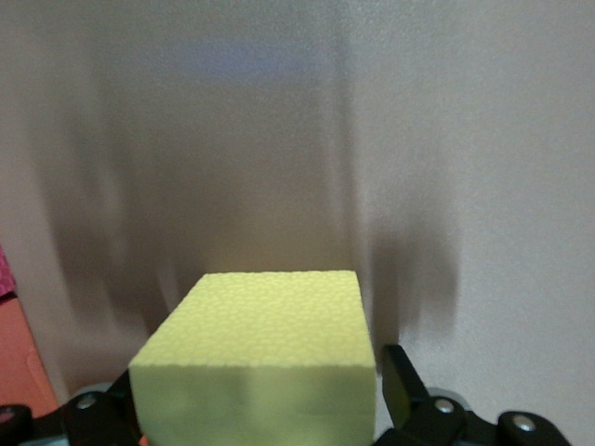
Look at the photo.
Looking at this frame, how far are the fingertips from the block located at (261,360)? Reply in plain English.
The block located at (261,360) is located 0.081 m from the end effector's fingertips.

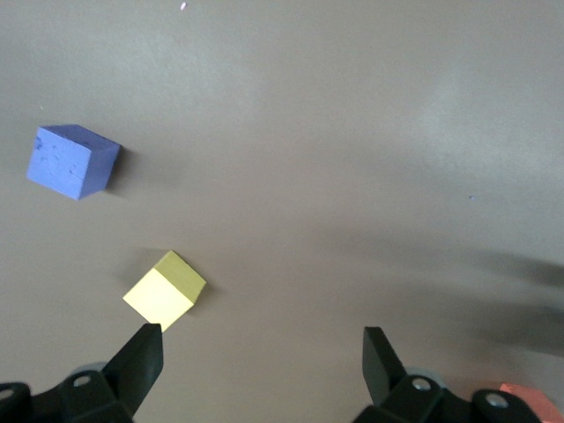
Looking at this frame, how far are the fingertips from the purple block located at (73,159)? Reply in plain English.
The purple block located at (73,159) is located 0.316 m from the end effector's fingertips.

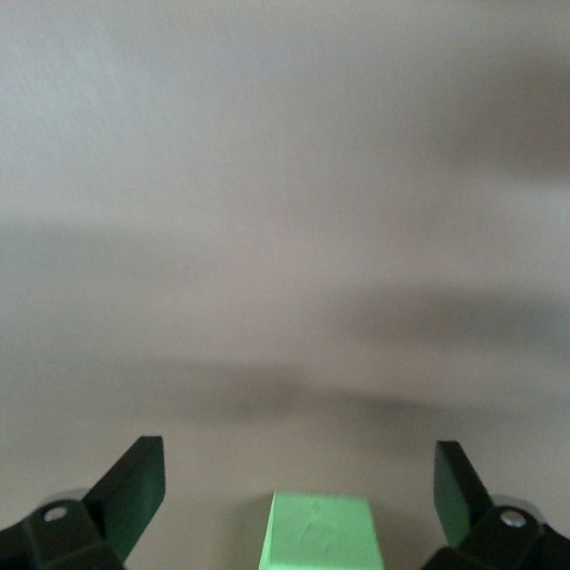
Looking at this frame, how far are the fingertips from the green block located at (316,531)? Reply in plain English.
The green block located at (316,531) is located 0.115 m from the end effector's fingertips.

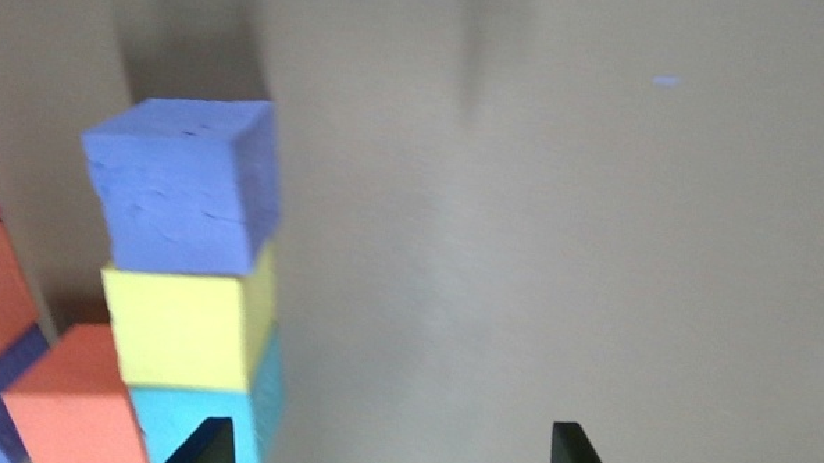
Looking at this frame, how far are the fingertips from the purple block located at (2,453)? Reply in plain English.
The purple block located at (2,453) is located 0.246 m from the end effector's fingertips.

